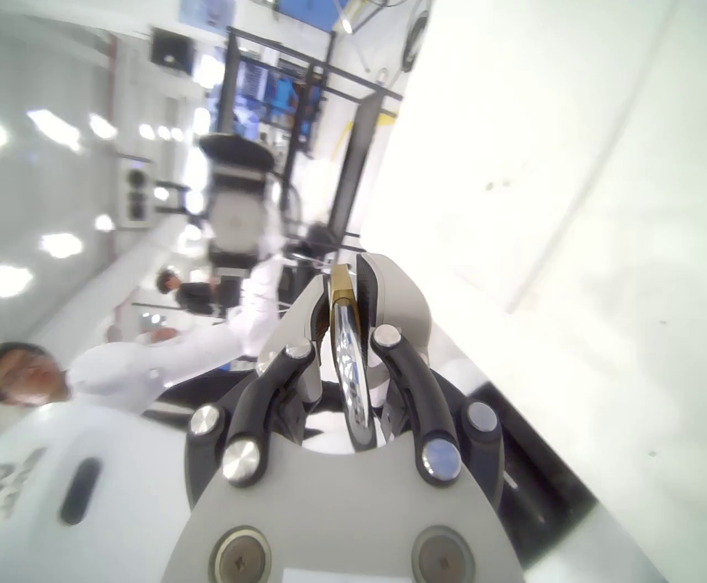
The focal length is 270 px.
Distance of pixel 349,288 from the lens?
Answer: Its depth is about 9.9 cm.
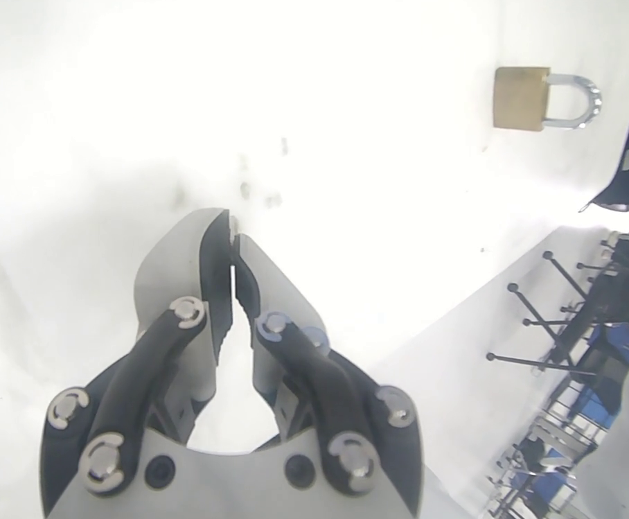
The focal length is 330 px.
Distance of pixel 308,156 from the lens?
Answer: Its depth is about 17.2 cm.
